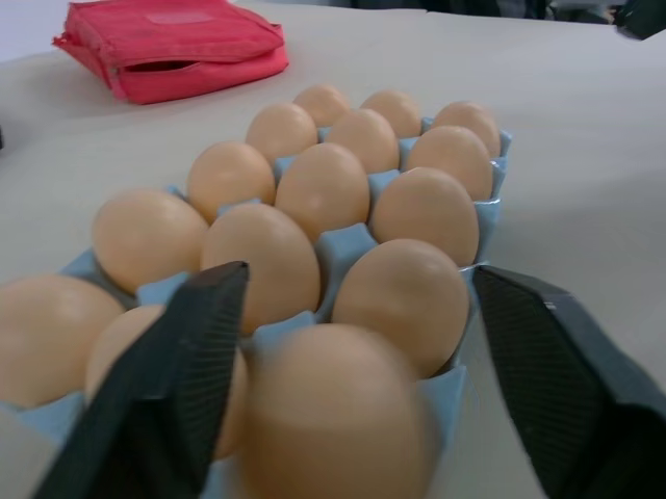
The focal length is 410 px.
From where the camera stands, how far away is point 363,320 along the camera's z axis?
0.396 ft

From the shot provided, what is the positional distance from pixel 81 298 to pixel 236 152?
0.277 ft

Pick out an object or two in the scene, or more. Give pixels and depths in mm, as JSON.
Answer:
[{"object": "egg", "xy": [339, 417], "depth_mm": 88}]

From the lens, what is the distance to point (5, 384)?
110 millimetres

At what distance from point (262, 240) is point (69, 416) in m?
0.071

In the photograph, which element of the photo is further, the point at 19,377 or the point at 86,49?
the point at 86,49

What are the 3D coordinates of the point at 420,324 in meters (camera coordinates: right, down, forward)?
(0.025, 0.021, 0.115)

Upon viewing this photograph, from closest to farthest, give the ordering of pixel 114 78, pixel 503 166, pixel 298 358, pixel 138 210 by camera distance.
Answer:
pixel 298 358
pixel 138 210
pixel 503 166
pixel 114 78

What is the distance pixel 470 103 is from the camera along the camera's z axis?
222 mm

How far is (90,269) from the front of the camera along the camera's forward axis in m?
0.145

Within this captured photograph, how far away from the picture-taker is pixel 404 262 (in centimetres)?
12.4

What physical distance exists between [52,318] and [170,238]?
0.044m

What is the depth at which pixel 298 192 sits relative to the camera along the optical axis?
162 millimetres

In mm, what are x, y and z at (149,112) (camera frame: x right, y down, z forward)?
(-168, -127, 372)

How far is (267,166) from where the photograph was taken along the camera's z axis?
0.183 metres

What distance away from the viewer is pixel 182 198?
0.603 feet

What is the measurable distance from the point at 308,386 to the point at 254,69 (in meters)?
0.395

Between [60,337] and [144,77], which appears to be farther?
[144,77]
